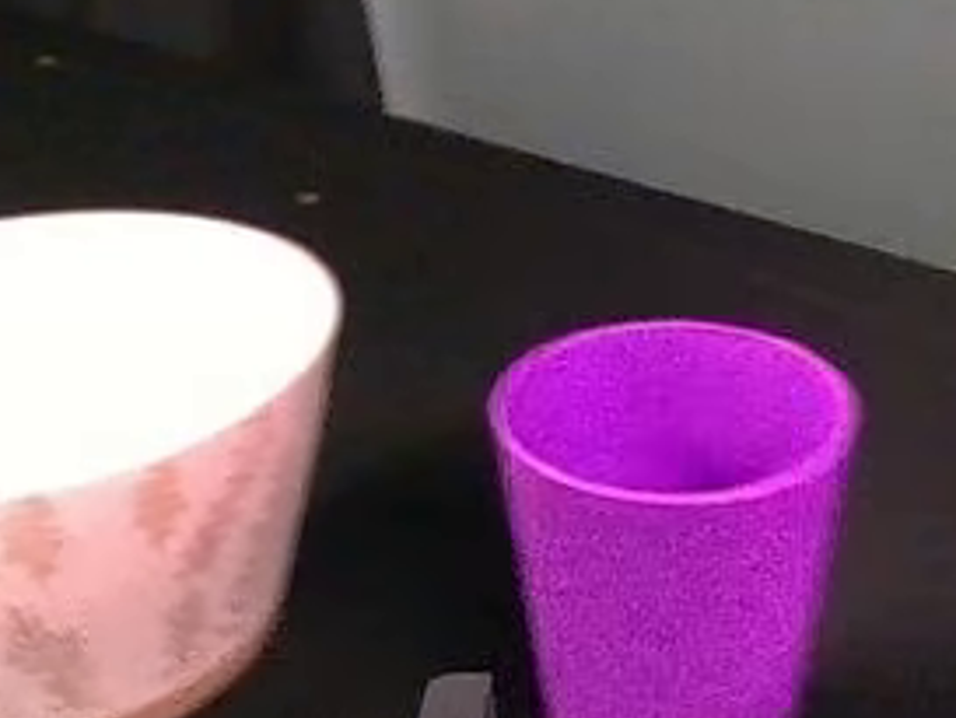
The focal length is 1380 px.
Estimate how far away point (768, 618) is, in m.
0.242
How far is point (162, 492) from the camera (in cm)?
24.5
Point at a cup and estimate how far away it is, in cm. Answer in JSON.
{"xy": [674, 450], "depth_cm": 28.8}
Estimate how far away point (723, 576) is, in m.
0.232
